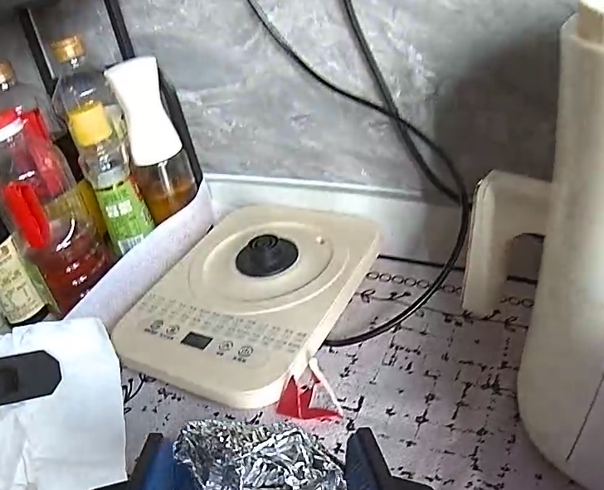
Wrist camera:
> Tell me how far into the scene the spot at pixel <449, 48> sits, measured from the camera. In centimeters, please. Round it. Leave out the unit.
37
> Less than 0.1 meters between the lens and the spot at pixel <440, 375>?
No.
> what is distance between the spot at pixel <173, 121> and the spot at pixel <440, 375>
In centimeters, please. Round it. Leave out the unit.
35
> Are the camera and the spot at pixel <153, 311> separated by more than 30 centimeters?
Yes.
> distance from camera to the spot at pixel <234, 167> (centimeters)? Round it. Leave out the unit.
55
